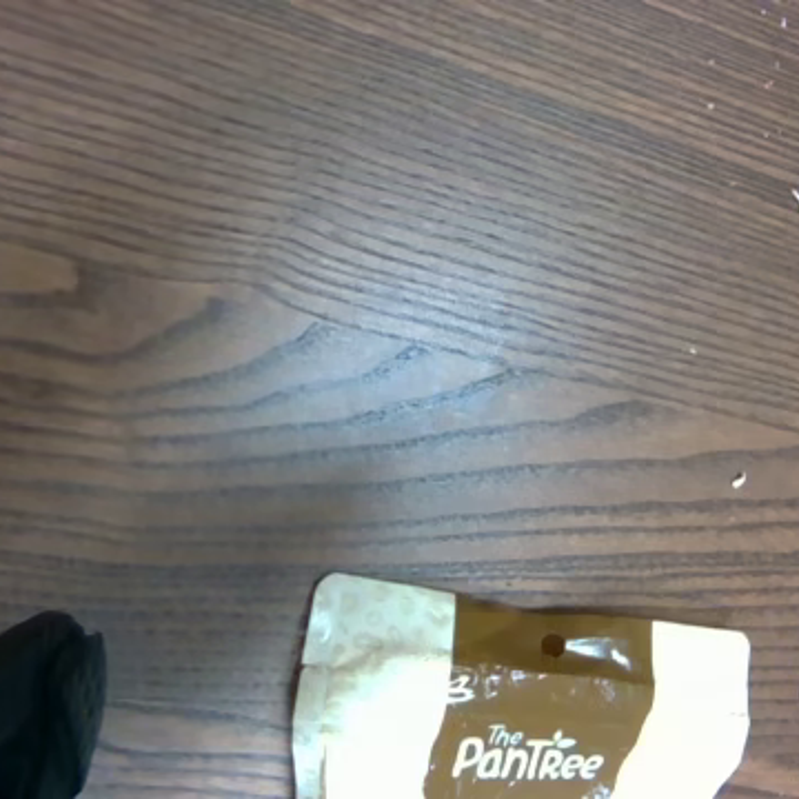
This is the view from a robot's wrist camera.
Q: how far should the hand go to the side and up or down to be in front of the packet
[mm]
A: Move 11 millimetres to the right and 102 millimetres down to align with the packet.
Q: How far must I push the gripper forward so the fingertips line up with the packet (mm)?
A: 83 millimetres.
